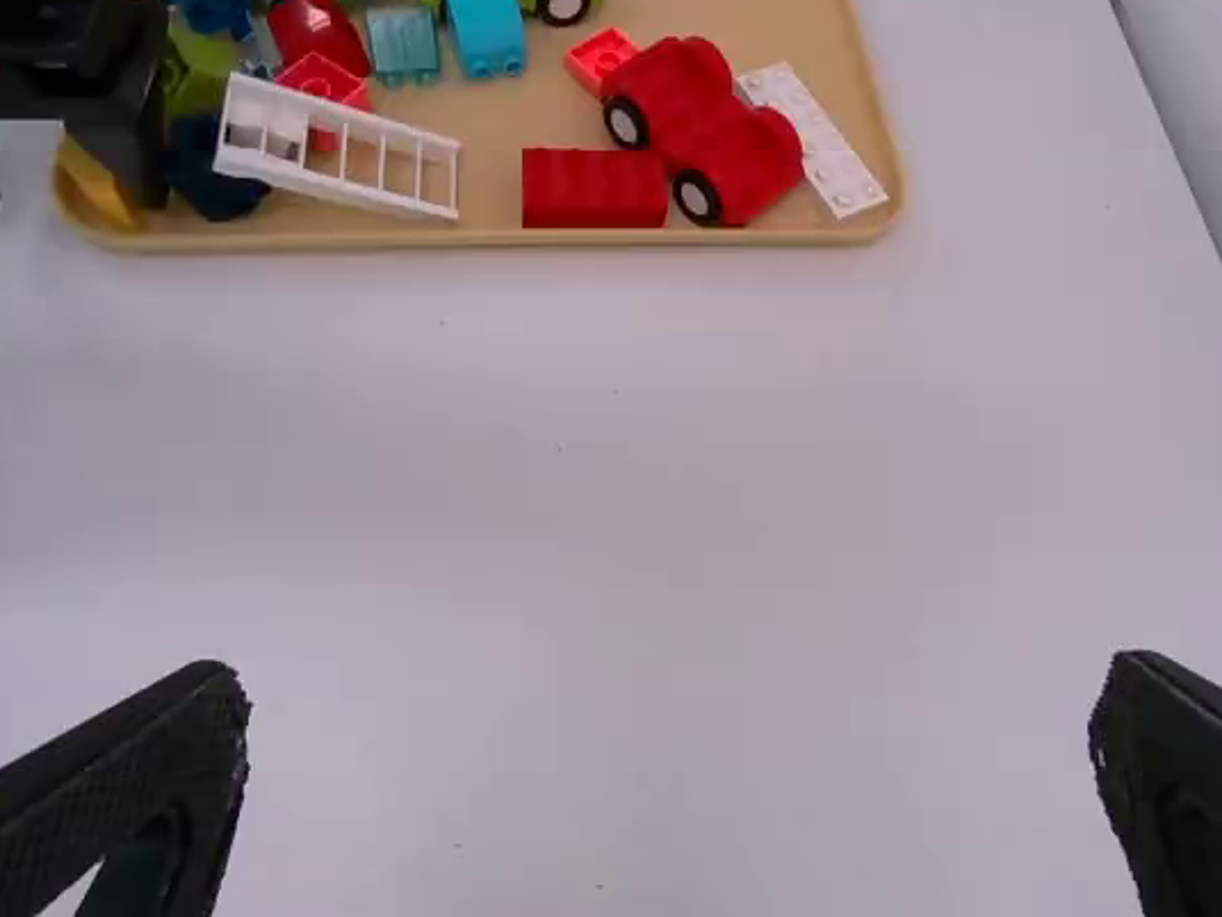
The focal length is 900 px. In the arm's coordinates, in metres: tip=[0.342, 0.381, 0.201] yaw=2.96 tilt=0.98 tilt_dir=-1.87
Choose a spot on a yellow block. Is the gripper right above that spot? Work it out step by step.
Yellow block: pixel (87, 174)
Spot straight below the gripper: (562, 827)
Offset right in the picture ≈ -0.200 m
Offset up in the picture ≈ 0.226 m
Picture right, in the arm's axes = (cos(yaw), sin(yaw)) = (cos(2.96), sin(2.96)) = (-0.984, 0.181)
Picture up, in the arm's axes = (-sin(yaw), cos(yaw)) = (-0.181, -0.984)
Move = offset right × picture right + offset up × picture up = -0.200 × (-0.984, 0.181) + 0.226 × (-0.181, -0.984) = (0.156, -0.259) m
Target = tip + move = (0.342, 0.381) + (0.156, -0.259) = (0.498, 0.122) m
Length of the move = √(0.156² + (-0.259)²) = 0.302 m
Lined up (within 0.02 m)? 0.302 ≥ 0.02, so no
